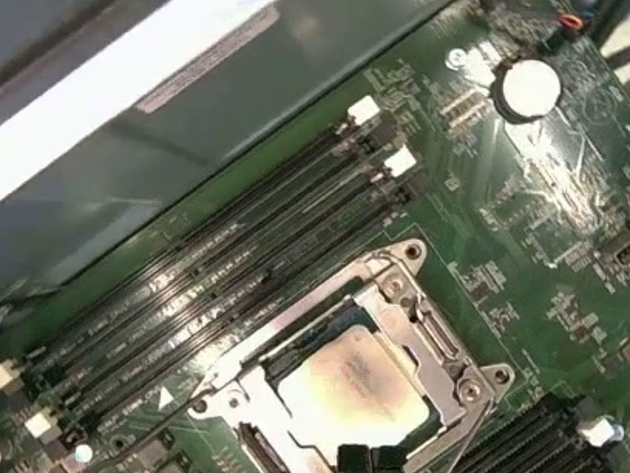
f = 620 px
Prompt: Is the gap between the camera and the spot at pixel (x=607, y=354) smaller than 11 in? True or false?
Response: True

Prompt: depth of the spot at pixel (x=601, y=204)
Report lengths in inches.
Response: Looks like 8.6 in.

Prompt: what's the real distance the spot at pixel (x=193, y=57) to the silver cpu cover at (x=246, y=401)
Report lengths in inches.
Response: Around 6.5 in.

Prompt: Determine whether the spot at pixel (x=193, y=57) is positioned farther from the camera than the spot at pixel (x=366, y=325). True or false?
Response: False

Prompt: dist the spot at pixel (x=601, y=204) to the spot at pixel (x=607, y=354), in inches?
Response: Just about 2.2 in.

